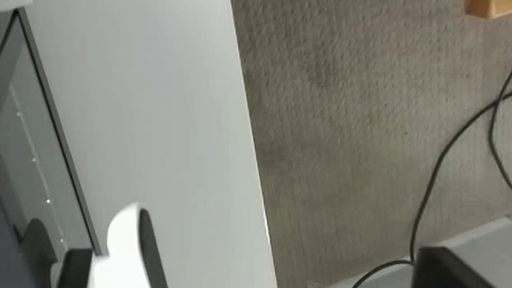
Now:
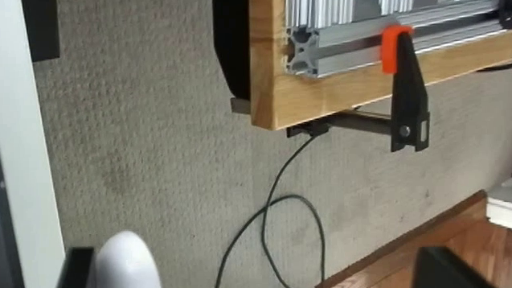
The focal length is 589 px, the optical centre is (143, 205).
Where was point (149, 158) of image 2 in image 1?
[358, 49]
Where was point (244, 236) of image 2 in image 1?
[467, 134]
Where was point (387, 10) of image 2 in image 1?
out of view
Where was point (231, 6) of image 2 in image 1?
out of view
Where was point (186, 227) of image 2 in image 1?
[397, 124]
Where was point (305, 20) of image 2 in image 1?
out of view
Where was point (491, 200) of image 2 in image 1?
out of view
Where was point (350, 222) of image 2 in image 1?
out of view
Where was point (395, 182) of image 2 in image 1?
out of view
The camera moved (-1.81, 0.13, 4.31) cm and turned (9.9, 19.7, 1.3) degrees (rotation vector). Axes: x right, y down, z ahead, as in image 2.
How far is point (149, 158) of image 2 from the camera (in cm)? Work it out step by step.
In image 1: (358, 49)
Lens distortion: small
With the camera's turn undone = (358, 49) rotated by (-9.9, -19.7, -1.3) degrees = (141, 159)
Shift in x = 141 - 149 = -8 px, too small to triangulate
Depth ≈ 133.8 cm
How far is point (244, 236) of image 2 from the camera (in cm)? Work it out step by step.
In image 1: (467, 134)
Lens distortion: small
With the camera's turn undone = (467, 134) rotated by (-9.9, -19.7, -1.3) degrees = (236, 235)
Shift in x = 236 - 244 = -8 px, too small to triangulate
Depth ≈ 158.2 cm
